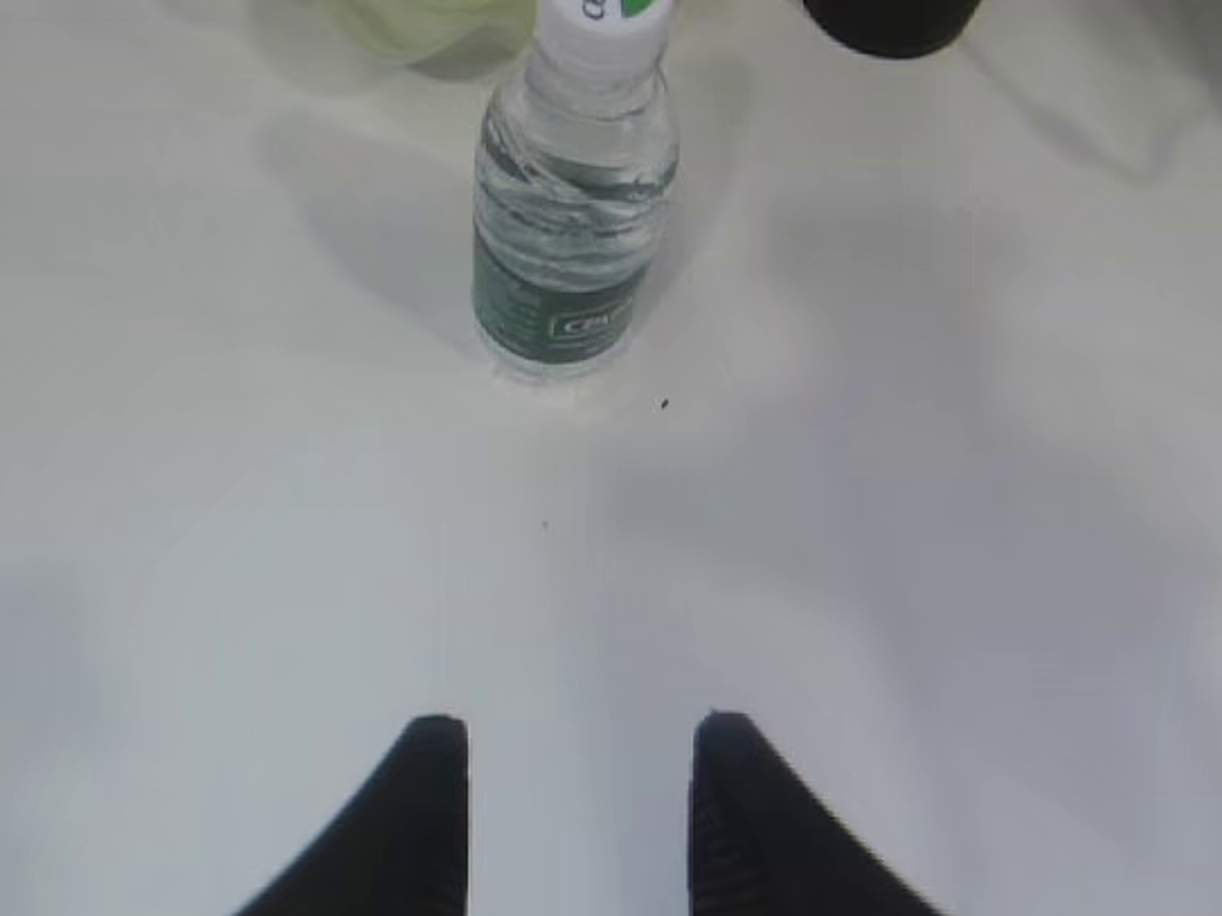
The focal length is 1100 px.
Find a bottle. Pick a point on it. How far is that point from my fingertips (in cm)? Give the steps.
Where the fingertips would meet: pixel (581, 795), depth ≈ 12.0 cm
Bottle: pixel (572, 214), depth ≈ 31.2 cm
Forward = object depth − fingertip depth = 31.2 − 12.0 = 19.2 cm
Right of the fingertips ≈ 0.1 cm
Down from the fingertips ≈ -11.3 cm
Distance = √(forward² + right² + down²) = √(19.2² + 0.1² + (-11.3)²) = 22.3 cm
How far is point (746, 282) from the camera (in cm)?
43.8
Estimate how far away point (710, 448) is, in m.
0.416
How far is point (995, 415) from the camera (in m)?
0.429
